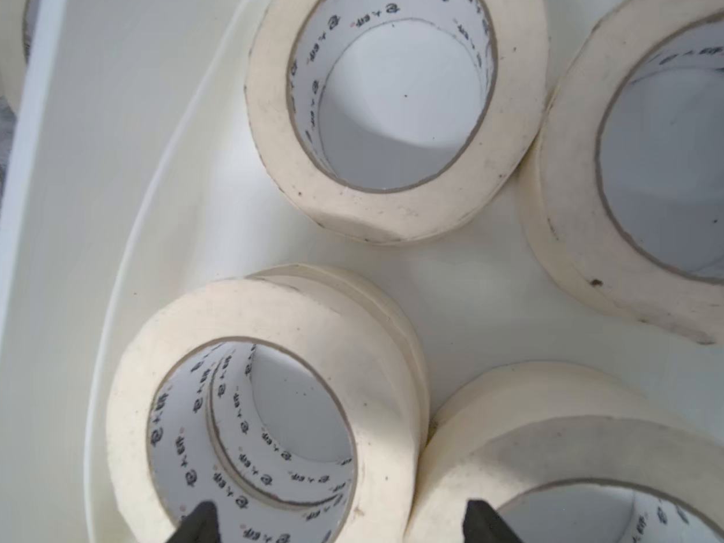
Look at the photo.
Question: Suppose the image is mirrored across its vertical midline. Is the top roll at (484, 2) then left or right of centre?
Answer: Left

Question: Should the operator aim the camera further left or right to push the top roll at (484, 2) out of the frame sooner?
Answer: Left

